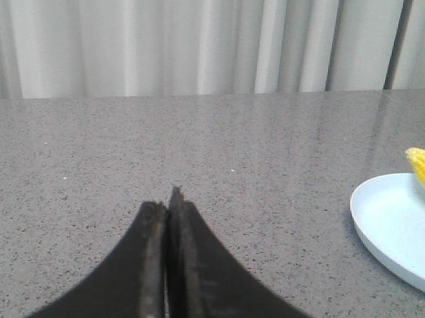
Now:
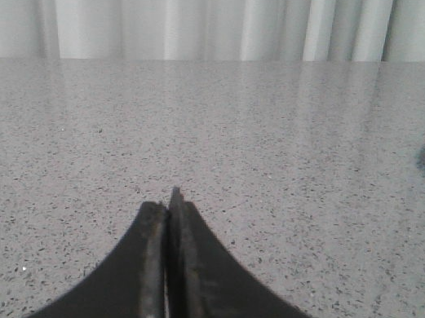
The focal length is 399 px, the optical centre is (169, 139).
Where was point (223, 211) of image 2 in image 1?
hidden
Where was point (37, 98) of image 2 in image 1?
[3, 155]
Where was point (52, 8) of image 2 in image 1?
[12, 51]
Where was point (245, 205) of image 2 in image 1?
hidden
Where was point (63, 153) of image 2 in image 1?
[31, 228]
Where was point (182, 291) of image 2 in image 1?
on the gripper
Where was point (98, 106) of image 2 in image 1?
[63, 163]
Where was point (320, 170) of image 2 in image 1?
[263, 233]
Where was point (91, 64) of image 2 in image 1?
[54, 105]
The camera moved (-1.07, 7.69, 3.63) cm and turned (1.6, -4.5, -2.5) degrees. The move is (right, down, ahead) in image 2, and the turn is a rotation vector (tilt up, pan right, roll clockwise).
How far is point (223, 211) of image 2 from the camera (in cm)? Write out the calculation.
Same point in image 1: hidden, so can't triangulate
Depth by eye ≈ 26.9 cm
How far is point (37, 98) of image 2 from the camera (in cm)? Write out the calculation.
Same point in image 1: (3, 155)
Lens distortion: small
Corrected for the turn = (3, 155) rotated by (-1.6, 4.5, 2.5) degrees = (38, 159)
Parallax in y = 159 − 98 = 61 px
Pixels from centre = 159 − 139 = 20 px
Depth = (focal length × move down − pixels from centre × move ahead) / parallax = (399 × 7.69 − 20 × 3.63) / 61 = (3068.31 − 72.6) / 61 = 2995.71 / 61 = 49.1 cm
